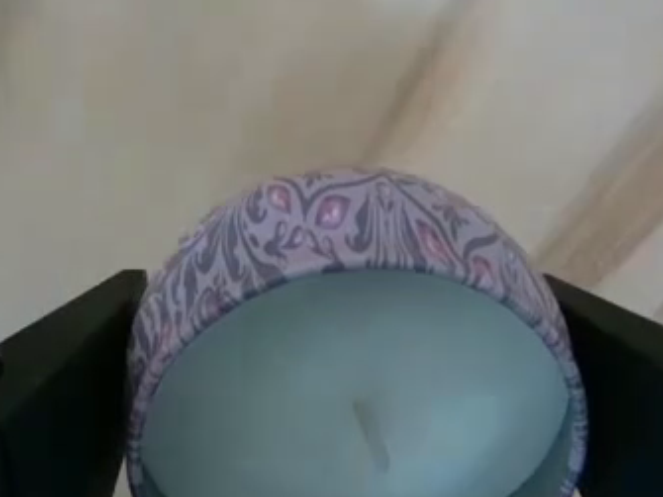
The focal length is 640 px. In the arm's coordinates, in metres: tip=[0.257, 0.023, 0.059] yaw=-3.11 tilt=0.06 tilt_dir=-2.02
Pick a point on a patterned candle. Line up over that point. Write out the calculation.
Patterned candle: at (357, 361)
Going straight down, the gripper lands at: (338, 298)
Error right in the picture ≈ -0.001 m
Error up in the picture ≈ 0.005 m, after correcting for the viewing angle (in raw pixels, the point is below the landing spot)
Picture right, in the arm's axes = (cos(yaw), sin(yaw)) = (cos(-3.11), sin(-3.11)) = (-1.000, -0.032)
Picture up, in the arm's axes = (-sin(yaw), cos(yaw)) = (0.032, -1.000)
Move = error right × picture right + error up × picture up = -0.001 × (-1.000, -0.032) + 0.005 × (0.032, -1.000) = (0.001, -0.005) m
Target = tip + move = (0.257, 0.023) + (0.001, -0.005) = (0.258, 0.018) m
Distance to move = √(0.001² + (-0.005)²) = 0.005 m
Already lined up (within 0.02 m)? 0.005 < 0.02, so yes
